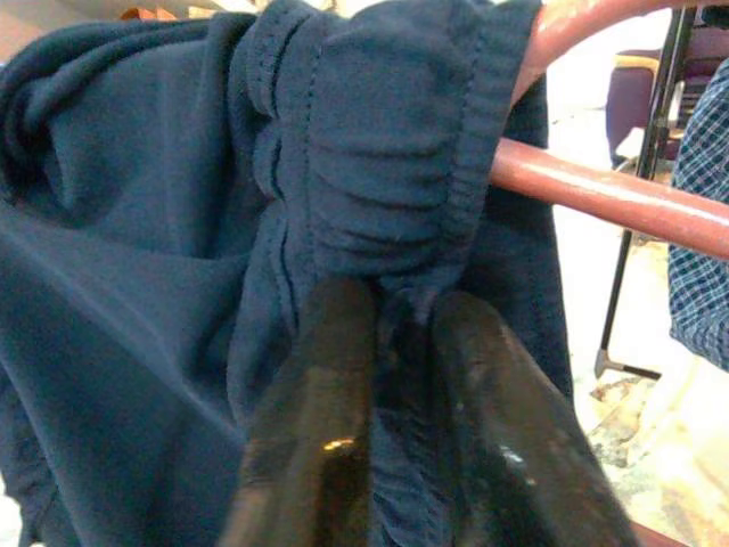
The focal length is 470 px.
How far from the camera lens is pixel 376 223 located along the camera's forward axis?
8.6 centimetres

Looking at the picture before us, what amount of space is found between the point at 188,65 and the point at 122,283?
0.201 ft

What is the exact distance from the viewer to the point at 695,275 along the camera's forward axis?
0.607 m

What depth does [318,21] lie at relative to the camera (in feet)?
0.278

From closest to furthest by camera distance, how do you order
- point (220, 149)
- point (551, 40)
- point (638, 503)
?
point (551, 40) → point (220, 149) → point (638, 503)

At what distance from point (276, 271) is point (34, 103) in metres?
0.085

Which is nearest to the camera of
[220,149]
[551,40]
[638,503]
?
[551,40]

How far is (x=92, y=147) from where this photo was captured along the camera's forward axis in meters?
0.126

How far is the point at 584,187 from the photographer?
7.9 cm

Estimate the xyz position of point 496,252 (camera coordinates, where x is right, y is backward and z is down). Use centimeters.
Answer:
(2.7, -9.8, -0.4)

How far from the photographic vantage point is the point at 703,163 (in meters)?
0.562

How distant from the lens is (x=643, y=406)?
0.924 meters

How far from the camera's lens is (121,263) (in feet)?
0.424

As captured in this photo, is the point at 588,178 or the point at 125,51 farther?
the point at 125,51

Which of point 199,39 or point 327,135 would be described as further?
point 199,39

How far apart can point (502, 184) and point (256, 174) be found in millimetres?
56

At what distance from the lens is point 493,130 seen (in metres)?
0.078

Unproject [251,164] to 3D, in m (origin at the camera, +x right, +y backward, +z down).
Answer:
(-0.028, -0.111, -0.026)

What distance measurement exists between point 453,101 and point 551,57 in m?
0.019

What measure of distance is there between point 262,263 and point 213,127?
0.110 ft

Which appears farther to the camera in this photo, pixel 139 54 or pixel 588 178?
pixel 139 54

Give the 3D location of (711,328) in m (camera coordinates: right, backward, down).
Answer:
(0.425, -0.569, 0.070)

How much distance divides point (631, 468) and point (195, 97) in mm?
973
